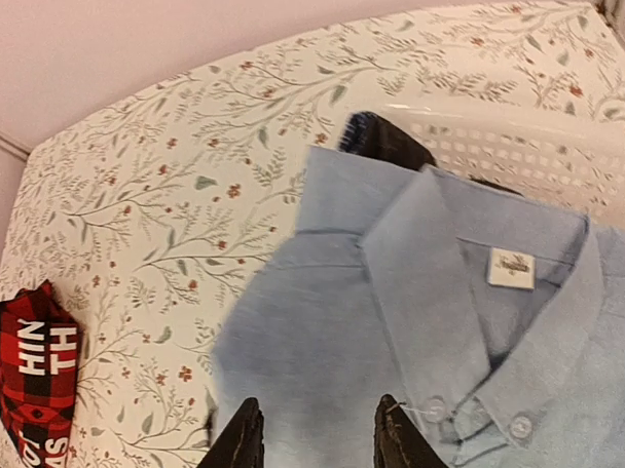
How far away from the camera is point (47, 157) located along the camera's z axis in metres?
0.574

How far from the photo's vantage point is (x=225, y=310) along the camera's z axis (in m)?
0.329

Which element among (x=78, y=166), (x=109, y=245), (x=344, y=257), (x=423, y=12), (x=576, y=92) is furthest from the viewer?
(x=78, y=166)

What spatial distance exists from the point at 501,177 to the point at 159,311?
1.219 ft

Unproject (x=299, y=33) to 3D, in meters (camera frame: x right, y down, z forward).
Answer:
(-0.018, -0.283, 0.439)

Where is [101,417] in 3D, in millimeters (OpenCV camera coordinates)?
(-262, 228, 340)

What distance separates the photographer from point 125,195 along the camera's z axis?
434 millimetres

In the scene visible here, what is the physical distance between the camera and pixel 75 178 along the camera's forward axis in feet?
1.641

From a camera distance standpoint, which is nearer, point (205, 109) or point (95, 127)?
point (205, 109)

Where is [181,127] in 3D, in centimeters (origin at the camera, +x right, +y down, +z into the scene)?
(-17.7, -14.3, 43.6)

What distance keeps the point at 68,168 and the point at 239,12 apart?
40.5 cm

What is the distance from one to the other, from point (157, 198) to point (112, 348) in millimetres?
195

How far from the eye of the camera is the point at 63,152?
0.550 meters

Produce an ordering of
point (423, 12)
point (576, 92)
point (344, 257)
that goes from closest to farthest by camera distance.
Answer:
1. point (344, 257)
2. point (576, 92)
3. point (423, 12)

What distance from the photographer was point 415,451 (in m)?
0.063

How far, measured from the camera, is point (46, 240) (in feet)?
1.578

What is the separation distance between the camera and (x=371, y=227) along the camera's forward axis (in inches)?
6.51

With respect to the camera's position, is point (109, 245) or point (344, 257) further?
point (109, 245)

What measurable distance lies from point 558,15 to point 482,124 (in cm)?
22.6

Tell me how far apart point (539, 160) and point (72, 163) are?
2.263ft

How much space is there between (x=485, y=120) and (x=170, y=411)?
1.427 ft

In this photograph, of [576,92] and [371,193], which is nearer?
[371,193]

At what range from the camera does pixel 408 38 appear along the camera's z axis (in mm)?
364
